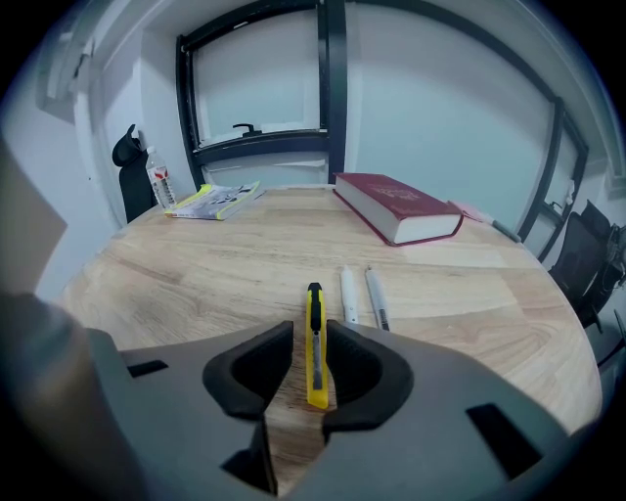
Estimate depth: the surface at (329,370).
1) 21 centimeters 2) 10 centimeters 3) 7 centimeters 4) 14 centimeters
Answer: 2
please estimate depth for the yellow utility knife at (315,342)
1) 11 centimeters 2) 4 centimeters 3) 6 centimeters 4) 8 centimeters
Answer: 1
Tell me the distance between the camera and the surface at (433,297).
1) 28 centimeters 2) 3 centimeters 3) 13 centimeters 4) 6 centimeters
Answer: 3
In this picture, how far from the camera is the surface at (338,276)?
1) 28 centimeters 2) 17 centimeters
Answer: 2
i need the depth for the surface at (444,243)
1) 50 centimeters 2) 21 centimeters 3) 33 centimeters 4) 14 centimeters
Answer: 2
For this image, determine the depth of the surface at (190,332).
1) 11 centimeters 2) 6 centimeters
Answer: 1
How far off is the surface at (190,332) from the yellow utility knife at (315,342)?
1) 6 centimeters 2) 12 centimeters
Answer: 2
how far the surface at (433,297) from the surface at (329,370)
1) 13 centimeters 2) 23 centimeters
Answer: 1
